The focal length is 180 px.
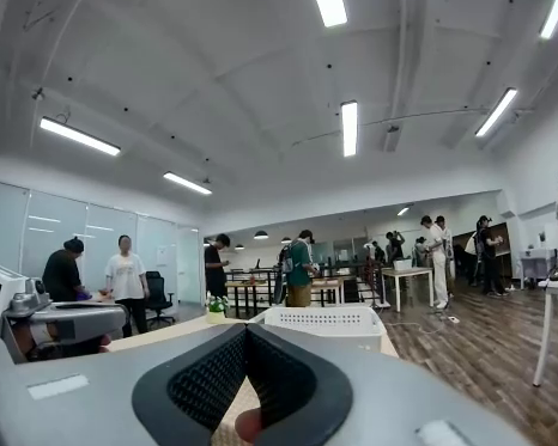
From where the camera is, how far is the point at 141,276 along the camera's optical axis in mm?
2075

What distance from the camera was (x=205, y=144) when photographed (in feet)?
11.060

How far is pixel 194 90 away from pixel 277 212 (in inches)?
116.83

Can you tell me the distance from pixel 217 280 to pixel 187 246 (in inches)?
87.63

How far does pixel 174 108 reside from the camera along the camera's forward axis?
233.0cm

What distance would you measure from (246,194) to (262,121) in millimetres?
2017

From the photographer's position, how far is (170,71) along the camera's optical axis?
1726 millimetres

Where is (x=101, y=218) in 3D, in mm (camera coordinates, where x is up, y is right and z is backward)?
(120, -3161, -2312)

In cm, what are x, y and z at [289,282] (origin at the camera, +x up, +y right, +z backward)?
(-79.4, 14.7, -234.4)

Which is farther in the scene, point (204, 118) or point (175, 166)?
point (175, 166)

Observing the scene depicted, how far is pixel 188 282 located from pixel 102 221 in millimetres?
2652

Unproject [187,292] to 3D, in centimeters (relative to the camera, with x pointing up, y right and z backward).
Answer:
(-185.2, -237.9, -416.9)

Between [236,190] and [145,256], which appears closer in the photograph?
[145,256]

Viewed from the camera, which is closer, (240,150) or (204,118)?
(204,118)

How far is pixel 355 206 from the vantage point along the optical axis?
3.723 meters

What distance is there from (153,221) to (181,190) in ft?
4.166

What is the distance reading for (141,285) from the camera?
2041 millimetres

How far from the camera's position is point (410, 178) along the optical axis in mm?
3412

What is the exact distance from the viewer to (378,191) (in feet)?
11.821

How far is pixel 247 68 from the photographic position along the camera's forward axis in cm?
200.9

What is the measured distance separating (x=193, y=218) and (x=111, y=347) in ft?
14.799
